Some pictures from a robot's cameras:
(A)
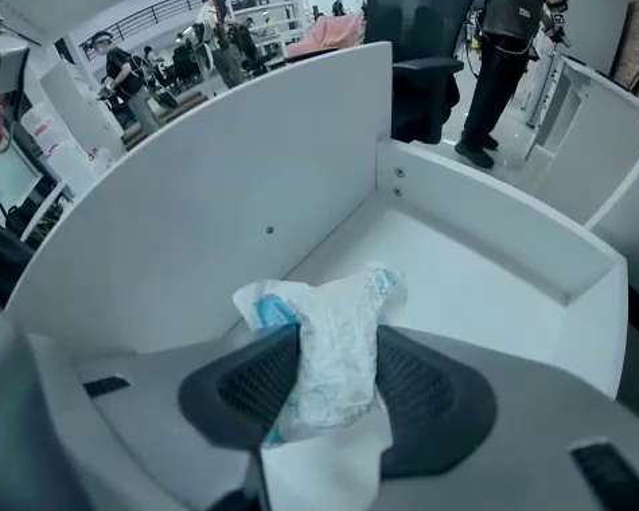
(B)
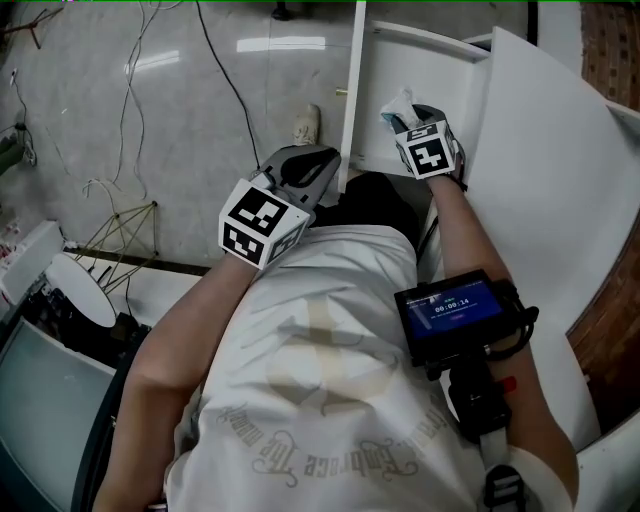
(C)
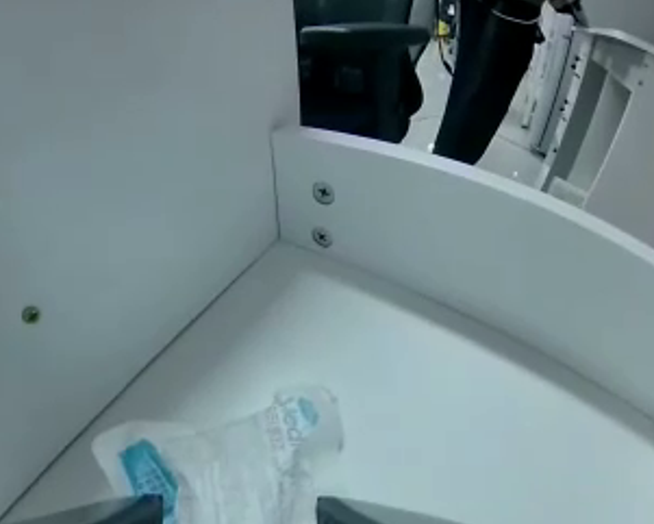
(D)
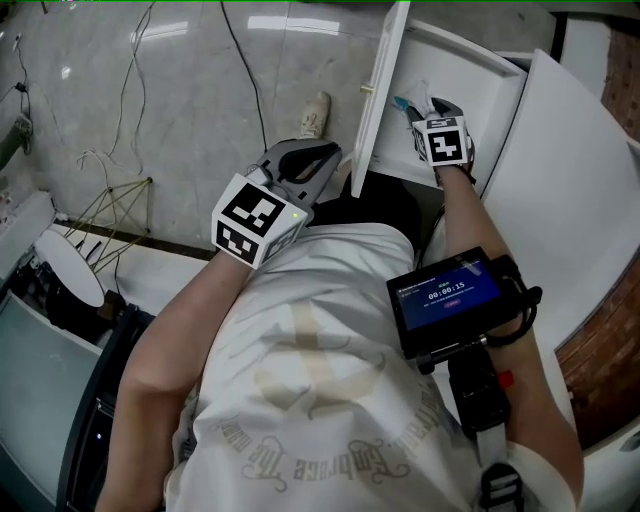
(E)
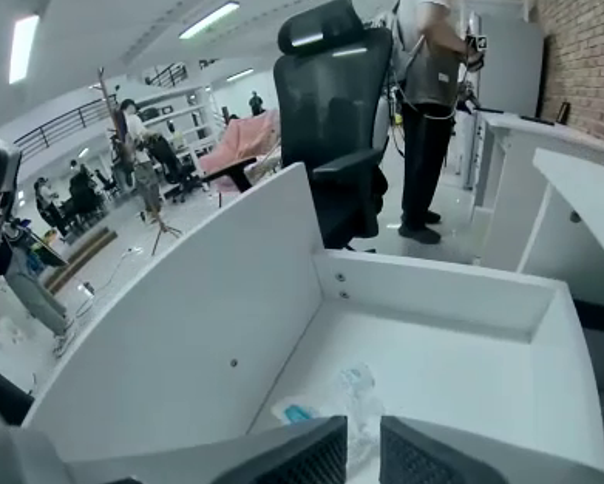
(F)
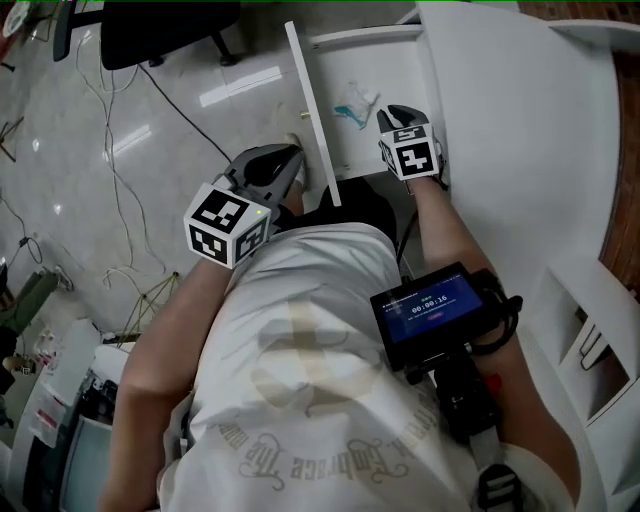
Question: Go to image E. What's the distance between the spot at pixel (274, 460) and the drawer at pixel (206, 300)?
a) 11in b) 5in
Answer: b) 5in

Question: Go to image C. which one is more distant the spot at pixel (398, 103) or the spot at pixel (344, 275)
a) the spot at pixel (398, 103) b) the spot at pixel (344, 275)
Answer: a) the spot at pixel (398, 103)

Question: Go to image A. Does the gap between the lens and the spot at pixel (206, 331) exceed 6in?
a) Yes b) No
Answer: a) Yes

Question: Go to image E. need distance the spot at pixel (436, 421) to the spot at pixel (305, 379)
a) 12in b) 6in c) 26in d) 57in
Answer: b) 6in

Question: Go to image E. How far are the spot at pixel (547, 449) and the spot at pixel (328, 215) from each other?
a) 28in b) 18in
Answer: a) 28in

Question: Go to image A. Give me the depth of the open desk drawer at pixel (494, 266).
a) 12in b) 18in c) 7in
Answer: c) 7in

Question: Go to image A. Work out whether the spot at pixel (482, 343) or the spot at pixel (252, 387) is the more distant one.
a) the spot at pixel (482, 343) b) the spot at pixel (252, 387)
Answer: a) the spot at pixel (482, 343)

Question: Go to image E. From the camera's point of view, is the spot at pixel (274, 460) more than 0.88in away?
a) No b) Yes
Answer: b) Yes

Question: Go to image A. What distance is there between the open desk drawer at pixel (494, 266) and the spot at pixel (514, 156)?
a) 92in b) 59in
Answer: b) 59in

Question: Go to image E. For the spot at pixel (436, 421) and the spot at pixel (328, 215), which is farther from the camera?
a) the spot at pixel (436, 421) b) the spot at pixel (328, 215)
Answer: b) the spot at pixel (328, 215)

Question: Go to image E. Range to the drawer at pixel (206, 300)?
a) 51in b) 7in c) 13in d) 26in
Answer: b) 7in

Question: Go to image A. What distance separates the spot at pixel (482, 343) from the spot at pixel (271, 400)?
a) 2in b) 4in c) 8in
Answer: c) 8in

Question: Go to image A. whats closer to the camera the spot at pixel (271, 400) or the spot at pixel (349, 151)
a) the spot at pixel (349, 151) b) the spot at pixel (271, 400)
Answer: b) the spot at pixel (271, 400)

